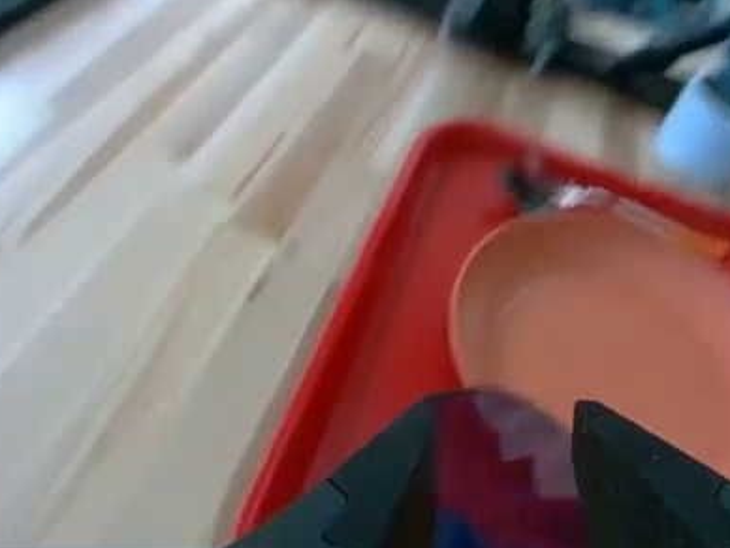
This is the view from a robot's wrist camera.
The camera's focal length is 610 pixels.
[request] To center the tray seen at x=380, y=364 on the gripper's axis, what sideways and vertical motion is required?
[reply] left 2.4 in and down 4.0 in
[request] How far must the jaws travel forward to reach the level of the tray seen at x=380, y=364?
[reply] 10.2 in
